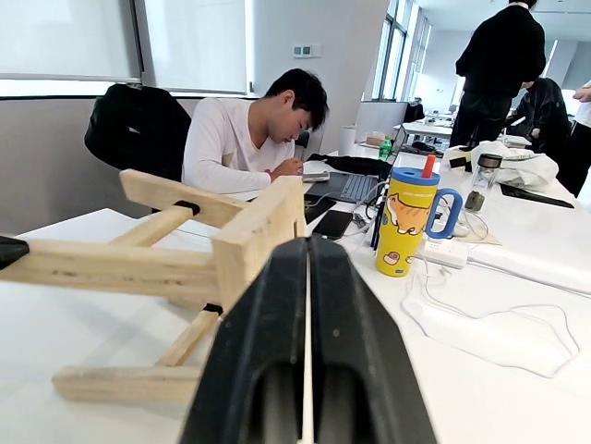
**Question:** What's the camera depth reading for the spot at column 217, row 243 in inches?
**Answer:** 6.8 in

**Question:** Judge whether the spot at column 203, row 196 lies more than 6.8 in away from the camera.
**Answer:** yes

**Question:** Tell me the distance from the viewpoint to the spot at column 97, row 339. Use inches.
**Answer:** 15.2 in

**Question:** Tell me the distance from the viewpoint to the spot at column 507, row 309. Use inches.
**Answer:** 19.9 in

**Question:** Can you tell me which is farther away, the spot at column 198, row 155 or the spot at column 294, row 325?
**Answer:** the spot at column 198, row 155

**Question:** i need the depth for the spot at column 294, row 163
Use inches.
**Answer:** 42.0 in

